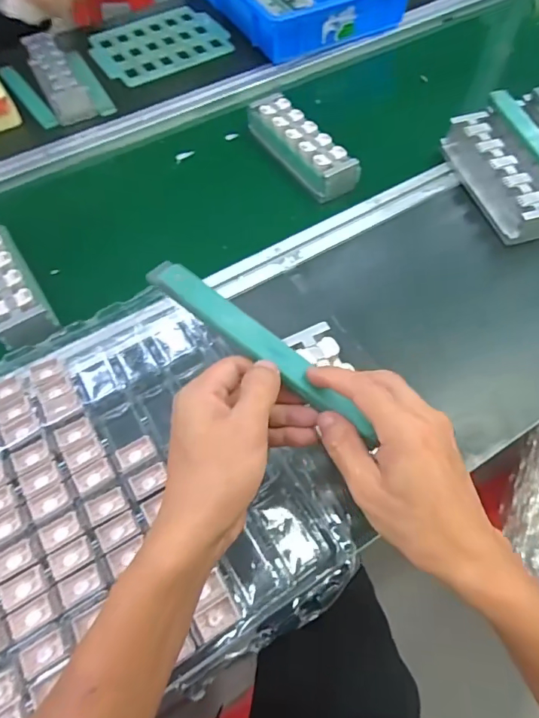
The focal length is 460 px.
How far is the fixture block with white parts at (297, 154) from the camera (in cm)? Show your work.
Endpoints: (255, 102), (349, 192)
Real size: about 18.3 cm
Size in the image = sqrt((349 - 255)^2 + (192 - 102)^2) = 130 px
Depth = focal length * real size / size in the image = 460 * 18.3 / 130 = 64.8 cm
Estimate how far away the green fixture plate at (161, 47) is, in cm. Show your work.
Endpoints: (98, 66), (222, 25)
Real size: about 23.1 cm
Size in the image = sqrt((222 - 98)^2 + (66 - 25)^2) = 131 px
Depth = focal length * real size / size in the image = 460 * 23.1 / 131 = 81.1 cm
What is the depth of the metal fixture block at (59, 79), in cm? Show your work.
Endpoints: (35, 34), (80, 122)
Real size: about 15.3 cm
Size in the image = sqrt((80 - 35)^2 + (122 - 34)^2) = 99 px
Depth = focal length * real size / size in the image = 460 * 15.3 / 99 = 71.1 cm
